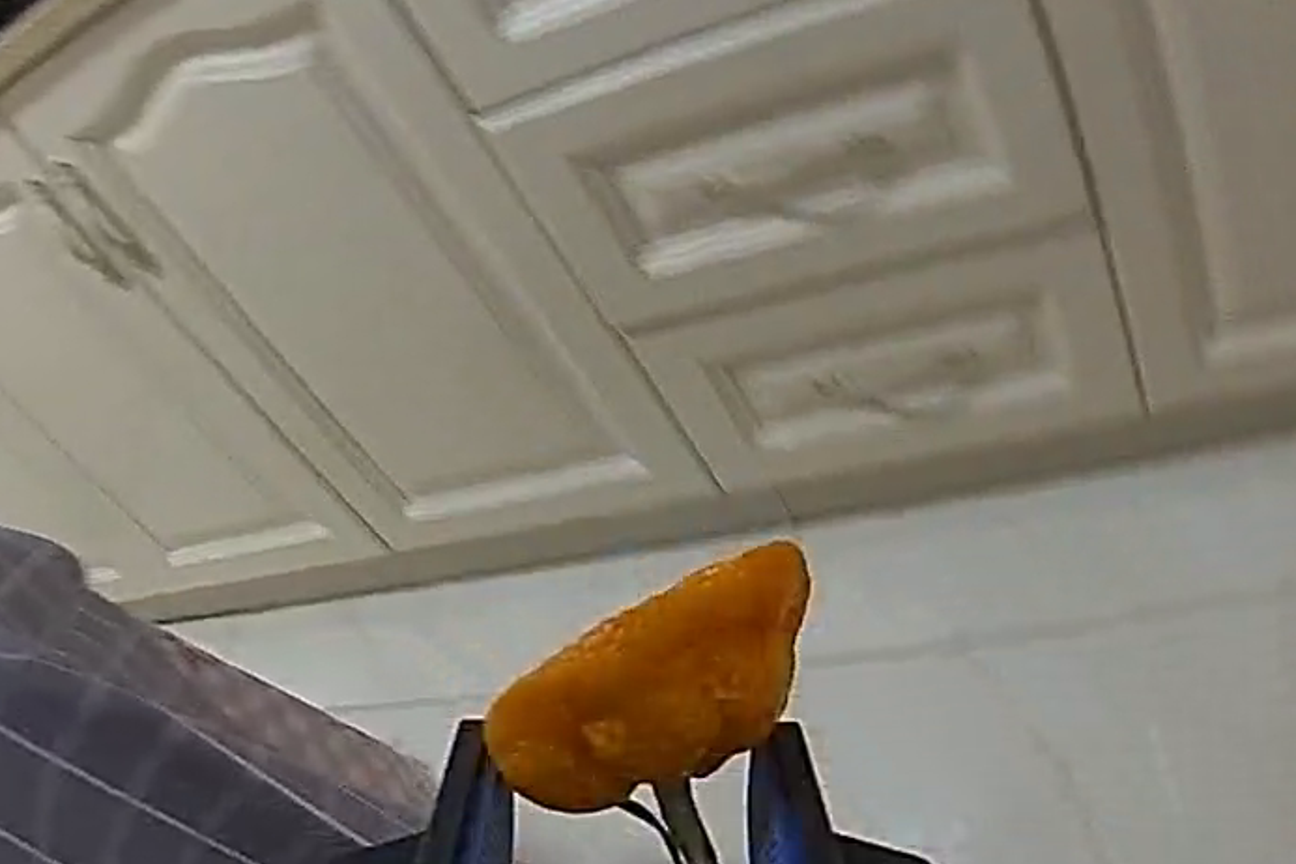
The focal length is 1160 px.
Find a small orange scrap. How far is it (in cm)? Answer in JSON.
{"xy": [679, 681], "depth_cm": 10.8}
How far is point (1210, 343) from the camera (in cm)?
86.0
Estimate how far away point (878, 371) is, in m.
0.958
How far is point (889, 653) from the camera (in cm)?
101.6
